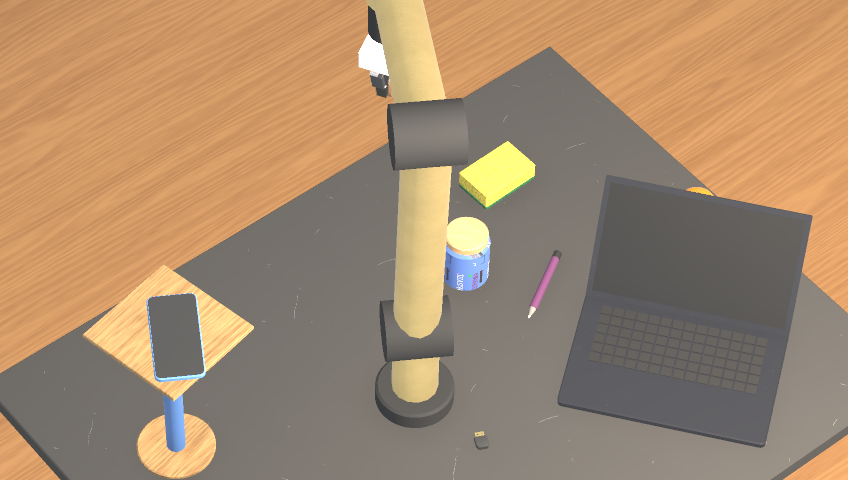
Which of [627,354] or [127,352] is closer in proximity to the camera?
[127,352]

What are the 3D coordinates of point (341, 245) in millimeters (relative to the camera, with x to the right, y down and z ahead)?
(-132, 9, 5080)

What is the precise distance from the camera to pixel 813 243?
242.00 inches

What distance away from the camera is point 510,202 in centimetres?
514.4

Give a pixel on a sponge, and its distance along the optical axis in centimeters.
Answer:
[496,175], 513.5 centimeters

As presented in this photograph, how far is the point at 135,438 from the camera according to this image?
4.83m

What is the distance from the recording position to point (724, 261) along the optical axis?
4.95 metres

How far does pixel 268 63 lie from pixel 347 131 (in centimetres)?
24.1

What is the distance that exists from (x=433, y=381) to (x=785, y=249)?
589 mm

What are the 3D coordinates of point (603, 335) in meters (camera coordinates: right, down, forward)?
(0.280, 0.149, 4.960)

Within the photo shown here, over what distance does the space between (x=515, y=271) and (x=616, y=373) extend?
0.847ft

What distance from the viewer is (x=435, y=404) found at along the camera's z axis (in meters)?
4.84

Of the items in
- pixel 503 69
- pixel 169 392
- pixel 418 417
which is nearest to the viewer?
pixel 169 392

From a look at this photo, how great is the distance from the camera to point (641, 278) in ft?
16.36

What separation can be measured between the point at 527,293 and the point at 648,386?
26.2cm

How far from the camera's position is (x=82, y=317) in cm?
599.6

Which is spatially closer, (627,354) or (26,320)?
(627,354)

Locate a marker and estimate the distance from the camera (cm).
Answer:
(544, 282), 502.4 cm

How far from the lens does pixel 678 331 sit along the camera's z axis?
16.298 ft
